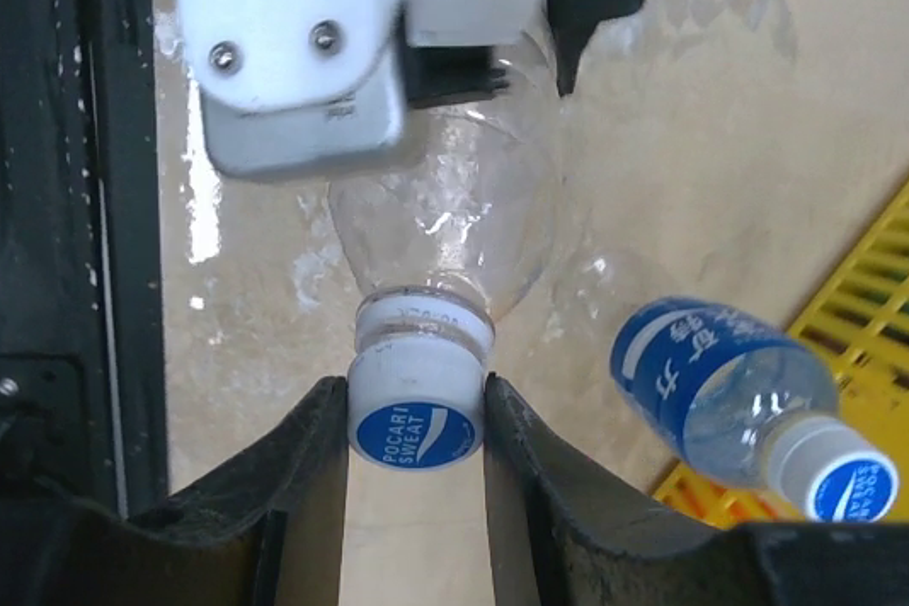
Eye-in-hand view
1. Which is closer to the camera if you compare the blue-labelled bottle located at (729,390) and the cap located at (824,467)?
The cap.
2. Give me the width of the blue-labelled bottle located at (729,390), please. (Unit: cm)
About 5.7 centimetres.
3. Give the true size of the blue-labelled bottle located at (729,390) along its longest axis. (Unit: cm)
About 12.0 centimetres.
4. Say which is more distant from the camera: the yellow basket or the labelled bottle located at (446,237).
The yellow basket.
